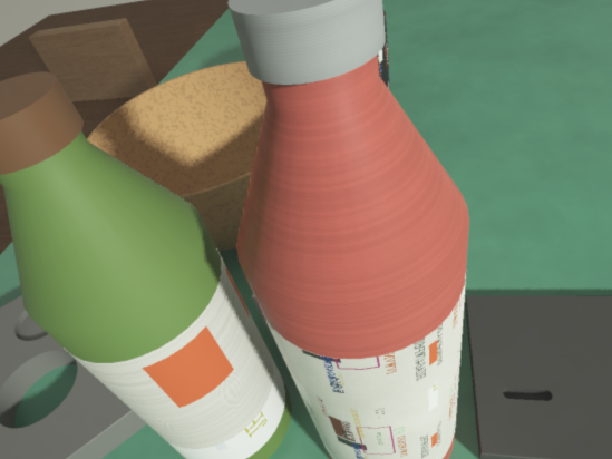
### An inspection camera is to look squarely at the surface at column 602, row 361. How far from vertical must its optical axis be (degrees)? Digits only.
0

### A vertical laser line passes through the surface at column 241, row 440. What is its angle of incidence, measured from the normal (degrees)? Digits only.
90

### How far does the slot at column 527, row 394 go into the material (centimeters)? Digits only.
0.6

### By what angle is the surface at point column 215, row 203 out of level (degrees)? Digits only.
87

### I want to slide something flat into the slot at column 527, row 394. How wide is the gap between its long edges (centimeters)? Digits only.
0.6

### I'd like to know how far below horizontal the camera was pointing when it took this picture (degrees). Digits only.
42

